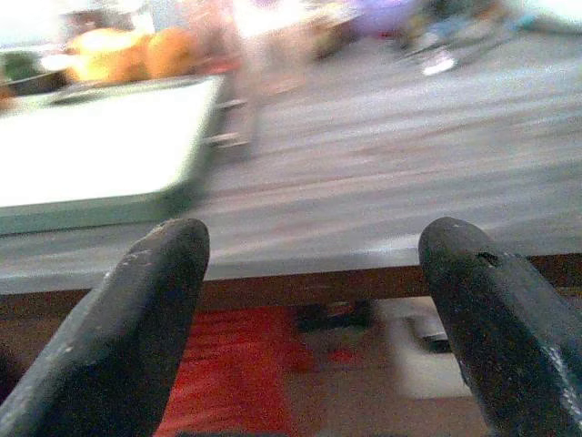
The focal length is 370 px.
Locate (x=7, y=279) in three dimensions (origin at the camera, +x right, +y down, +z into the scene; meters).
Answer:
(-0.180, 0.039, 0.231)

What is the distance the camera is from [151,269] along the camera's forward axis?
69mm

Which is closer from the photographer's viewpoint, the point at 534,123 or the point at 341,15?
the point at 534,123

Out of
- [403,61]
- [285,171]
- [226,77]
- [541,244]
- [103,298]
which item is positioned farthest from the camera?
[403,61]

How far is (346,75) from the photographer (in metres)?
0.495

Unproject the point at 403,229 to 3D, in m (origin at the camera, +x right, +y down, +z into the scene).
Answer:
(0.070, 0.008, 0.234)

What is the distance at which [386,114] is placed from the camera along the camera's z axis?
0.378 m

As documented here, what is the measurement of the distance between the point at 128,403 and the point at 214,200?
22.4 cm

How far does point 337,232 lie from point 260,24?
291 millimetres

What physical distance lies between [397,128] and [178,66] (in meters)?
0.334

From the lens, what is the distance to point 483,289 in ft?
0.227

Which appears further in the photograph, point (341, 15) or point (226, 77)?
point (341, 15)

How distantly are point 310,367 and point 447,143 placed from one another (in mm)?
721

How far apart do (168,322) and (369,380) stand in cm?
90.2

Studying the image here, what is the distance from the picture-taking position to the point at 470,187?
0.263m

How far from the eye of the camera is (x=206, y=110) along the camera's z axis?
37.7 cm

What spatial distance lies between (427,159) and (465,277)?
242mm

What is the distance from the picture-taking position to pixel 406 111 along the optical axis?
0.379 m

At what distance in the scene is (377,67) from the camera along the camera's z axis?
1.671ft

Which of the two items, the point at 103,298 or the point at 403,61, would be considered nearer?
the point at 103,298

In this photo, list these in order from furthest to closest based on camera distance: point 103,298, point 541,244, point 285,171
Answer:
point 285,171
point 541,244
point 103,298

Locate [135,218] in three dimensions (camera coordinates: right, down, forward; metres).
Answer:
(-0.108, 0.000, 0.253)

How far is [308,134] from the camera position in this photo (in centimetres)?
35.7
